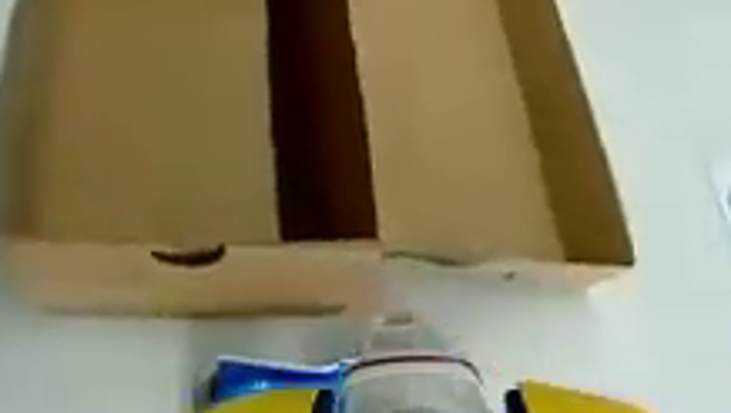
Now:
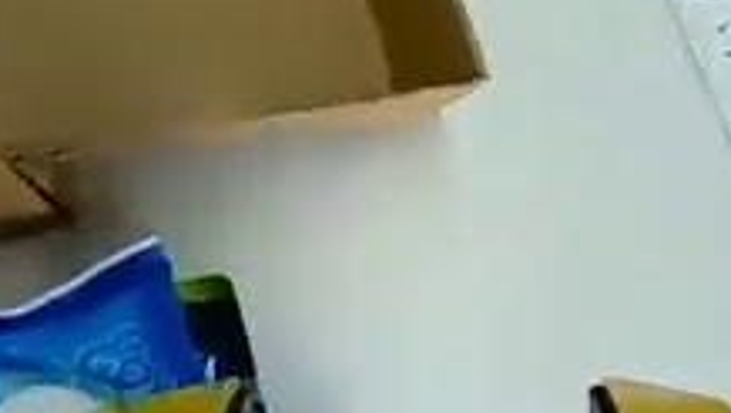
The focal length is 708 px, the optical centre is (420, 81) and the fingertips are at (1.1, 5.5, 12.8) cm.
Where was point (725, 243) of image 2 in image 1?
out of view
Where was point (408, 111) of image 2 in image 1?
[575, 279]
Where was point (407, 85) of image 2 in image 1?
[577, 260]
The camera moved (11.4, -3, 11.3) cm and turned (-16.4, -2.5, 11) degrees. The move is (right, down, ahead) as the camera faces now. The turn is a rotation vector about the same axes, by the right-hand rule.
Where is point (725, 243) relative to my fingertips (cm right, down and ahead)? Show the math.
Same point in image 1: out of view, so can't triangulate
Estimated depth ≈ 28.4 cm
Right of the camera ≈ 13.4 cm
Down from the camera ≈ 7.1 cm
Offset = (right, down, depth) - fingertips = (13.4, 7.1, 28.4) - (1.1, 5.5, 12.8) = (12.3, 1.6, 15.6) cm
Between the fingers? no
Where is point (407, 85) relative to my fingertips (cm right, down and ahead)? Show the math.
Same point in image 1: (577, 260)
Lens distortion: small
Corrected for the turn = (577, 260) rotated by (16.4, 2.5, -11) degrees = (617, 20)
Shift in x = 617 - 407 = 210 px
Pixels from centre = 617 - 420 = 197 px
Depth = (focal length · move right - pixels from centre · move ahead) / shift = (708 · 11.4 - 197 · 11.3) / 210 = (8071.2 - 2226.1) / 210 = 5845.1 / 210 = 27.8 cm
Right of the camera = (x - centre x) · depth / focal length = (407 - 420) · 27.8 / 708 = -0.5 cm
Down from the camera = (y - centre y) · depth / focal length = (85 - 81) · 27.8 / 708 = 0.2 cm
Offset = (right, down, depth) - fingertips = (-0.5, 0.2, 27.8) - (1.1, 5.5, 12.8) = (-1.6, -5.3, 15.0) cm
Between the fingers? no
